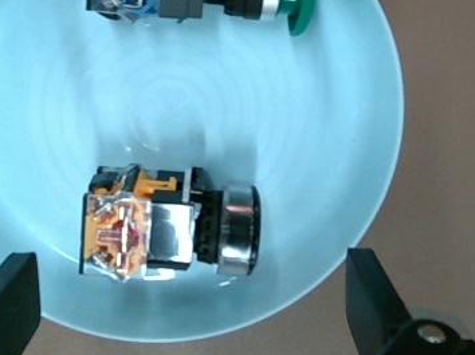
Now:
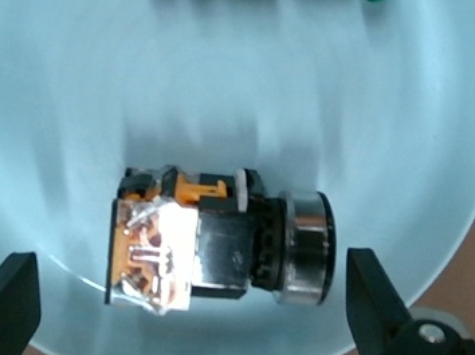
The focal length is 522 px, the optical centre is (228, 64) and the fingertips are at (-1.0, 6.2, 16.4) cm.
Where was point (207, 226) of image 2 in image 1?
[157, 214]
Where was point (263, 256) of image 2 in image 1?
[203, 237]
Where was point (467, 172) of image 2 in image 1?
[377, 169]
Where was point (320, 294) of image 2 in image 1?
[248, 265]
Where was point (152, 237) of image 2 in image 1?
[115, 222]
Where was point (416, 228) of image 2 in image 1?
[337, 213]
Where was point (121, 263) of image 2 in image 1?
[91, 242]
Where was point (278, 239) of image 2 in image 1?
[215, 223]
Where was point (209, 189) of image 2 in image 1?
[163, 184]
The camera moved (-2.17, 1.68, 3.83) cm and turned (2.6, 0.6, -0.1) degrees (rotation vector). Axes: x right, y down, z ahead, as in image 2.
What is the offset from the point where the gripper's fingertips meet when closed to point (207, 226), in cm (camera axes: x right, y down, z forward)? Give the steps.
Match in image 1: (157, 214)
Lens distortion: small
Without the rotation = (157, 214) rotated by (-2.6, -0.6, 0.1) degrees = (150, 240)
Shift in x = 150 − 207 = -57 px
Pixels from centre = 150 − 228 = -78 px
Depth = (focal length × move right − pixels from centre × move ahead) / shift = (522 × (-2.17) − (-78) × 3.83) / (-57) = (-1132.74 − (-298.74)) / (-57) = -834 / (-57) = 14.6 cm
Right of the camera = (x − centre x) × depth / focal length = (207 − 228) × 14.6 / 522 = -0.6 cm
Down from the camera = (y − centre y) × depth / focal length = (226 − 64) × 14.6 / 522 = 4.5 cm
Offset = (right, down, depth) − fingertips = (-0.6, 4.5, 14.6) − (-1.0, 6.2, 16.4) = (0.4, -1.7, -1.8) cm
Between the fingers? no
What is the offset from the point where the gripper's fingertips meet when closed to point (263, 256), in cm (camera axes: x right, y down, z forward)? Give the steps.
Match in image 1: (203, 237)
Lens distortion: small
Without the rotation = (203, 237) rotated by (-2.6, -0.6, 0.1) degrees = (197, 264)
Shift in x = 197 − 263 = -66 px
Pixels from centre = 197 − 228 = -31 px
Depth = (focal length × move right − pixels from centre × move ahead) / shift = (522 × (-2.17) − (-31) × 3.83) / (-66) = (-1132.74 − (-118.73)) / (-66) = -1014.01 / (-66) = 15.4 cm
Right of the camera = (x − centre x) × depth / focal length = (263 − 228) × 15.4 / 522 = 1.0 cm
Down from the camera = (y − centre y) × depth / focal length = (256 − 64) × 15.4 / 522 = 5.7 cm
Offset = (right, down, depth) − fingertips = (1.0, 5.7, 15.4) − (-1.0, 6.2, 16.4) = (2.0, -0.5, -1.0) cm
Between the fingers? maybe
